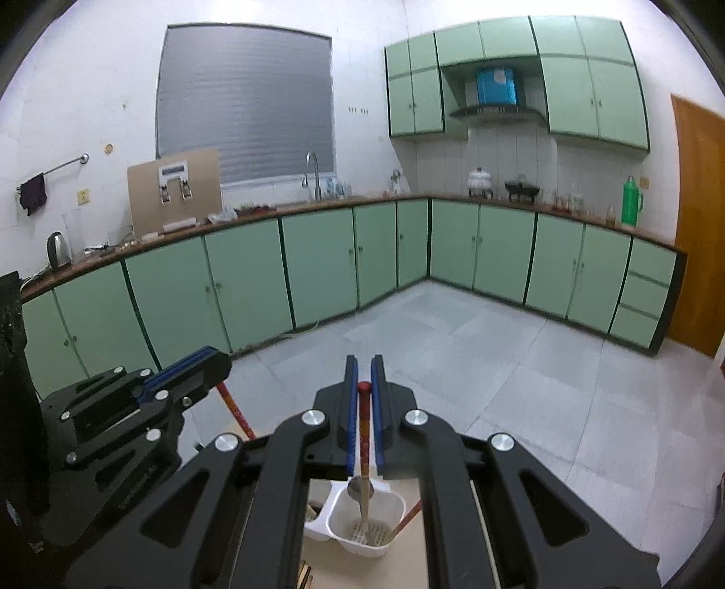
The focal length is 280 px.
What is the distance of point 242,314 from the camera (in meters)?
1.443

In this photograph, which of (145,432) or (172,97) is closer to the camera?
(145,432)

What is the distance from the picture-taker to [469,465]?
0.064m

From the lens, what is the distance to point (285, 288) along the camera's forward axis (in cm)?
158.4

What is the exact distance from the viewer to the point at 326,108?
6.289ft

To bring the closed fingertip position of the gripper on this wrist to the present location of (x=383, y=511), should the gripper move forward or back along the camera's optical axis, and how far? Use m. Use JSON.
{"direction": "forward", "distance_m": 0.109}

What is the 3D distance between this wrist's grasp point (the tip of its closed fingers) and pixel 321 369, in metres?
1.356

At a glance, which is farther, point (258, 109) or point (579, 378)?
point (258, 109)

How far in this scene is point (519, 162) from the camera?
1947mm

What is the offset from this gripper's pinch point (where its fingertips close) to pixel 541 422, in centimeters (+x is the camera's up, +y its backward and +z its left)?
(-51.8, -82.3, -78.4)

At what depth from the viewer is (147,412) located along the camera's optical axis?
0.085 metres

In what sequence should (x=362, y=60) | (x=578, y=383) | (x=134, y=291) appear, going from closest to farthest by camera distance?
(x=134, y=291) < (x=578, y=383) < (x=362, y=60)

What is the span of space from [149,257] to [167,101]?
1.125 m

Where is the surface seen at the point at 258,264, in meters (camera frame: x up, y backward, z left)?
(0.175, -1.425, 0.571)

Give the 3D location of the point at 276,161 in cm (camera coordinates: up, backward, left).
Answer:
(100.6, -181.8, 64.8)

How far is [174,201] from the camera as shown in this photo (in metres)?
1.184

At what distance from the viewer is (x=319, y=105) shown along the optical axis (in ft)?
6.124

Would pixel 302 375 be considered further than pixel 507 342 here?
No

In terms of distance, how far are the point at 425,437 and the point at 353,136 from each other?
2.566 metres

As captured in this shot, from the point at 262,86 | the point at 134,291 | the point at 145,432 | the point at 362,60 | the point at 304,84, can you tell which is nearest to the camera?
the point at 145,432

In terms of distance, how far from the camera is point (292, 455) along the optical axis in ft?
0.206

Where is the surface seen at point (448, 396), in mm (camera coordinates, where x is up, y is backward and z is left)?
(-462, -1191, -396)

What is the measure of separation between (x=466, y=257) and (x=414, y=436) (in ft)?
7.448

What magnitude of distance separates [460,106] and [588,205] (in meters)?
1.439

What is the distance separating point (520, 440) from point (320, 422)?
1.184 meters

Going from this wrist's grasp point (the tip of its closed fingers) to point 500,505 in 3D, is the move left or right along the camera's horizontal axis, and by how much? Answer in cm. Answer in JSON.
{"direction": "right", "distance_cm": 3.2}

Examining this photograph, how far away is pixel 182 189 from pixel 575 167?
2.765 m
